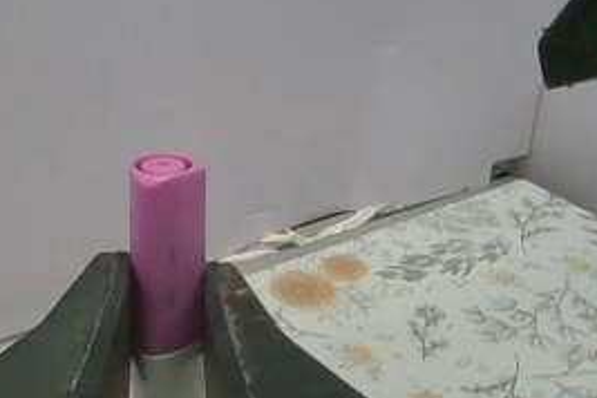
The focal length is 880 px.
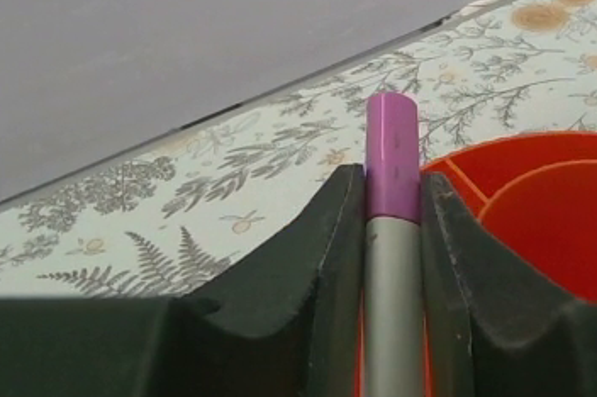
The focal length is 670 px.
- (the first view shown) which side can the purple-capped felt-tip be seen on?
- Left.
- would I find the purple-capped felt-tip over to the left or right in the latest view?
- Right.
